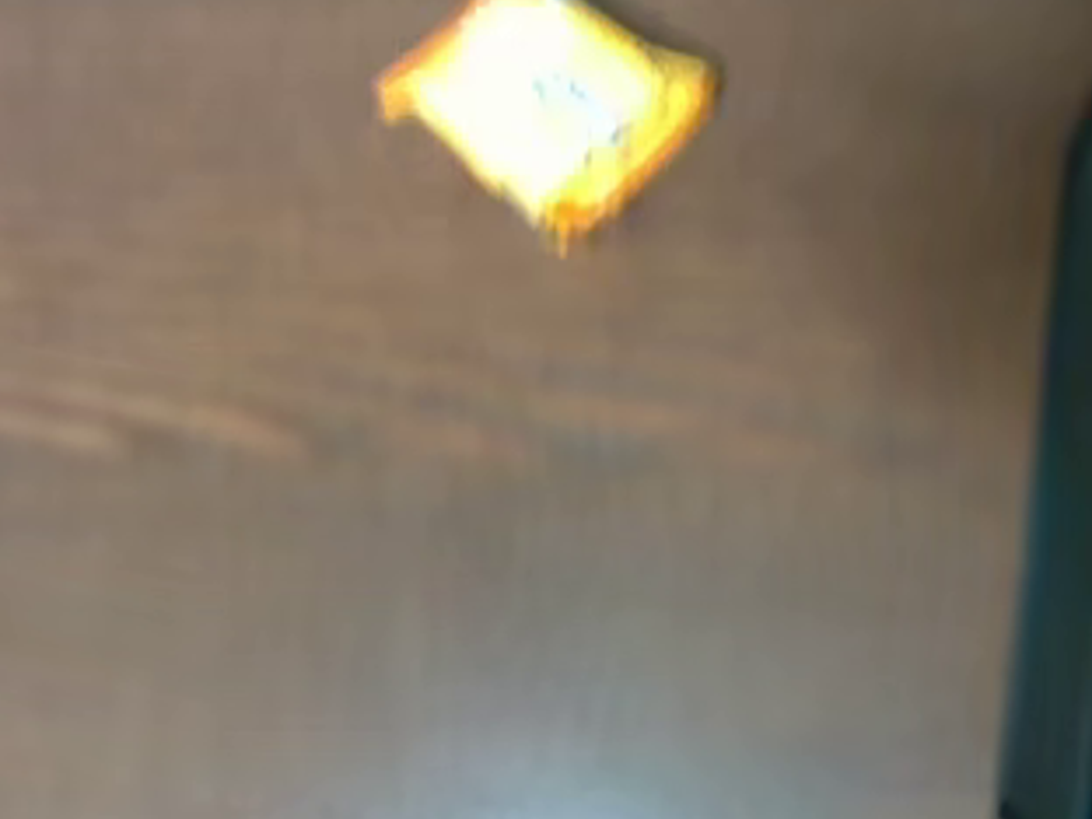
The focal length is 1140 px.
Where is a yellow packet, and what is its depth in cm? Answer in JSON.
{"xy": [547, 92], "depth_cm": 30.5}
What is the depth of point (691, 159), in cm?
32.6
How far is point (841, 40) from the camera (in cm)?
32.1
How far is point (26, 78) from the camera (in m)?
0.367
